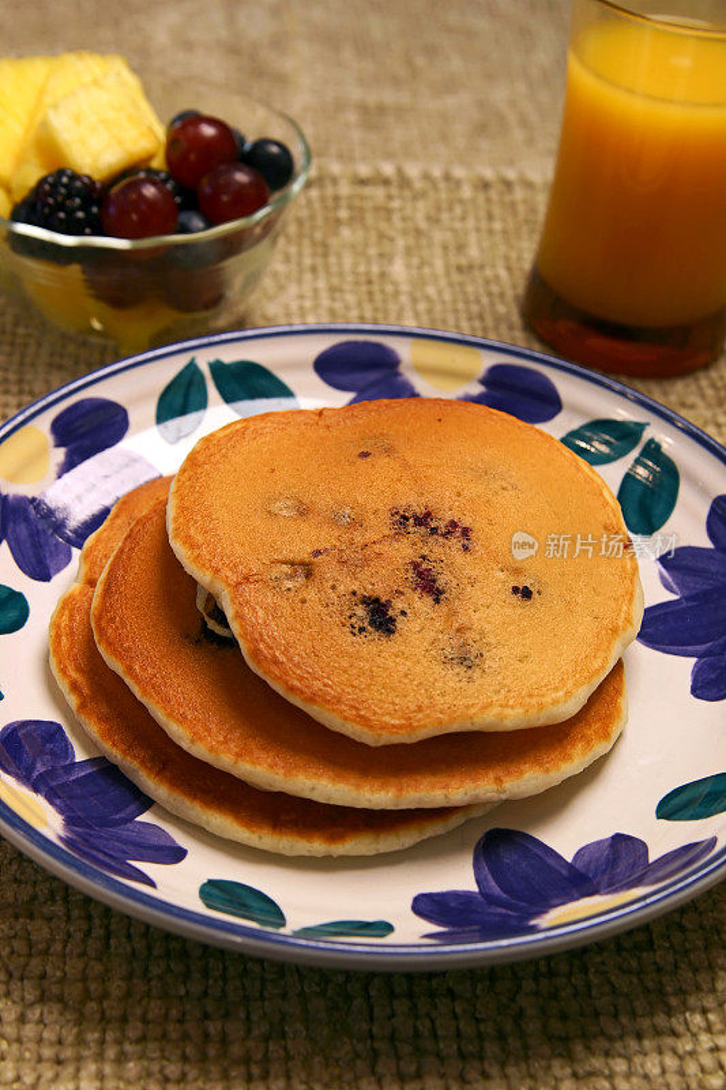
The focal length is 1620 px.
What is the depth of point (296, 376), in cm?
52.9
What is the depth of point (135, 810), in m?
0.413
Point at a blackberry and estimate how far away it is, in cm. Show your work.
Position in the image: (63, 205)
Edge pixels: (12, 209), (100, 202)
Size in pixels = √((100 − 12)² + (209 − 202)²) = 88 px
Actual size ≈ 2.9 cm
Distance = focal length × actual size ÷ size in pixels = 1620 × 2.9 ÷ 88 = 53.4 cm
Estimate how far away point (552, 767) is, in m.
0.413
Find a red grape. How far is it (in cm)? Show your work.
Position in the image: (139, 209)
Edge pixels: (101, 211), (176, 206)
Size in pixels = √((176 − 101)² + (211 − 206)²) = 75 px
Actual size ≈ 2.5 cm
Distance = focal length × actual size ÷ size in pixels = 1620 × 2.5 ÷ 75 = 54.0 cm
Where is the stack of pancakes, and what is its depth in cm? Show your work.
Position in the image: (353, 624)
Edge pixels: (55, 673), (639, 583)
Size in pixels = √((639 − 55)² + (673 − 583)²) = 591 px
Actual size ≈ 15.6 cm
Distance = focal length × actual size ÷ size in pixels = 1620 × 15.6 ÷ 591 = 42.8 cm
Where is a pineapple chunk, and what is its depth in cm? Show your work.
Position in the image: (51, 98)
Edge pixels: (10, 179), (130, 68)
Size in pixels = √((130 − 10)² + (179 − 68)²) = 163 px
Actual size ≈ 5.6 cm
Distance = focal length × actual size ÷ size in pixels = 1620 × 5.6 ÷ 163 = 55.7 cm
